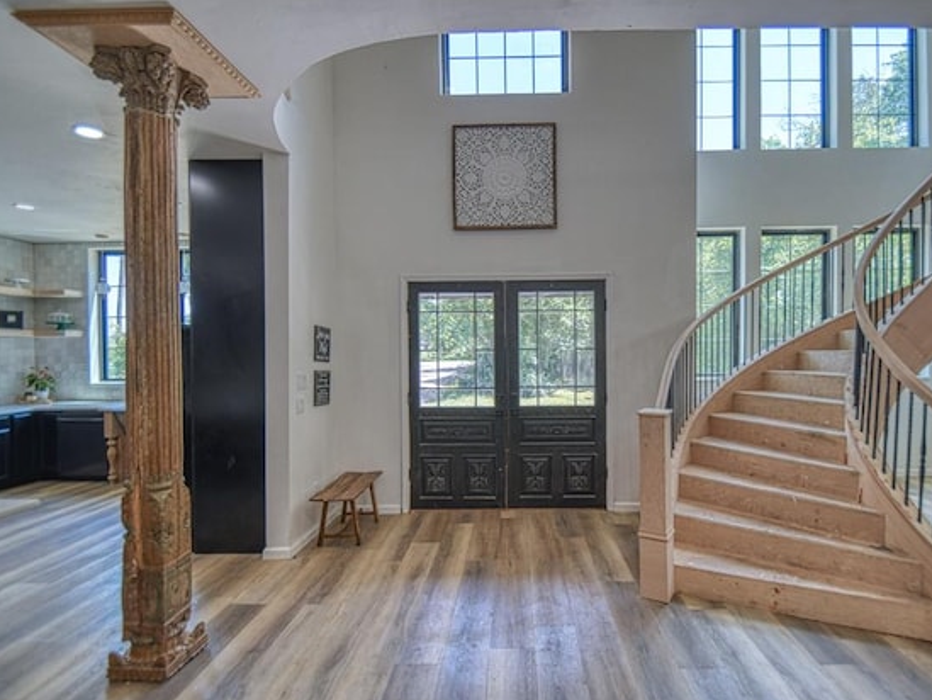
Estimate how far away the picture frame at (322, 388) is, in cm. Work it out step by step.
Edge pixels: (322, 369), (321, 406)
Real size ≈ 31.4 cm
Size in pixels = √((322 − 321)² + (406 − 369)²) = 37 px
Focal length ≈ 520 px
Depth = focal length × real size ÷ size in pixels = 520 × 31.4 ÷ 37 = 441.3 cm
